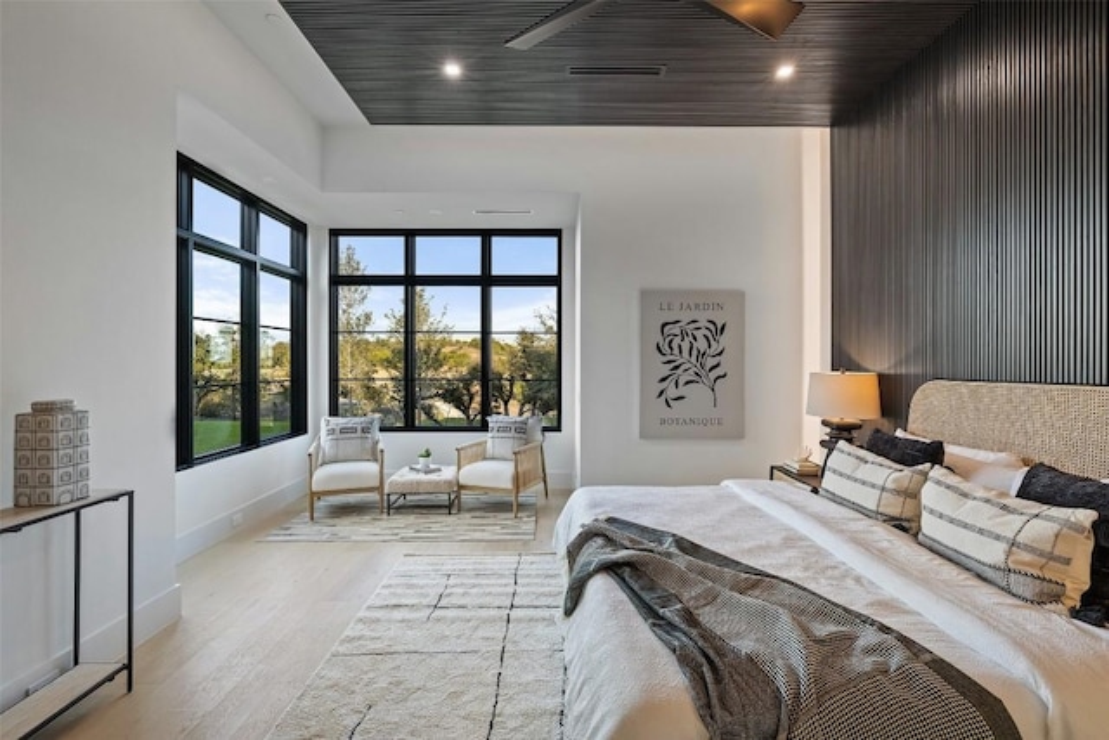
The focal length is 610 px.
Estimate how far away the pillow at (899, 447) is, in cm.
299.8
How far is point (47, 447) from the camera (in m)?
2.25
